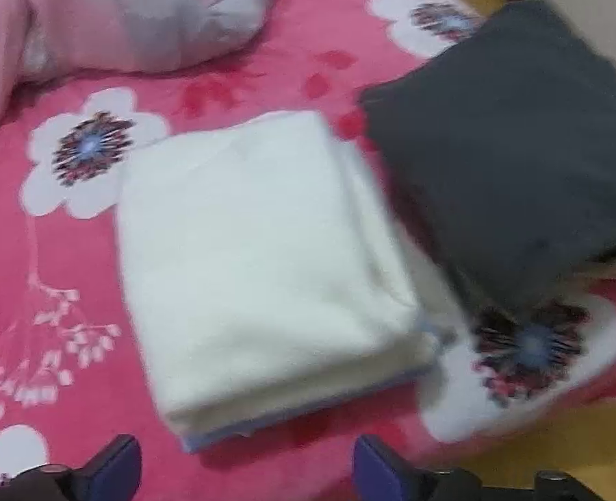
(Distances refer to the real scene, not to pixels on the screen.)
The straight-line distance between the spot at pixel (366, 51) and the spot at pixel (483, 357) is 475 mm.
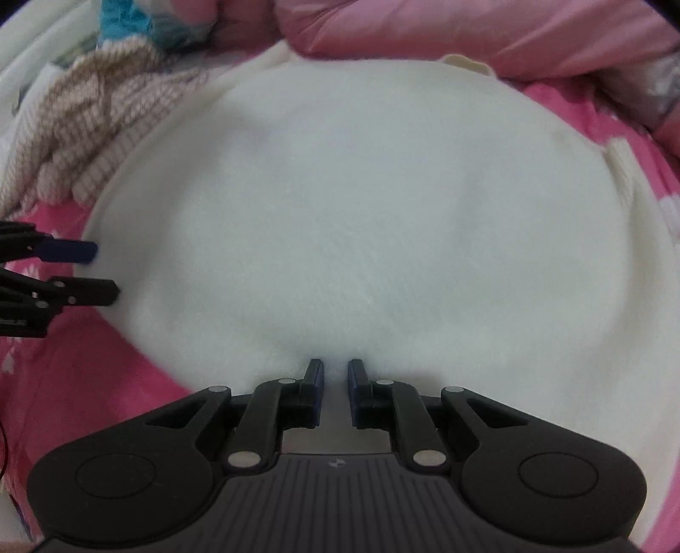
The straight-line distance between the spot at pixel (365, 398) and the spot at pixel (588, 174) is 237 mm.
